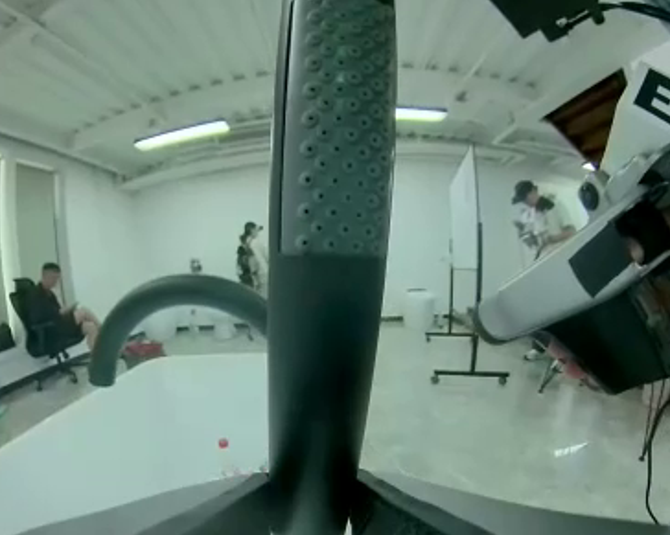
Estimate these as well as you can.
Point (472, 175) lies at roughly 199 cm from the camera.
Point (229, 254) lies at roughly 427 cm from the camera.
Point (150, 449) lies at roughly 67 cm from the camera.
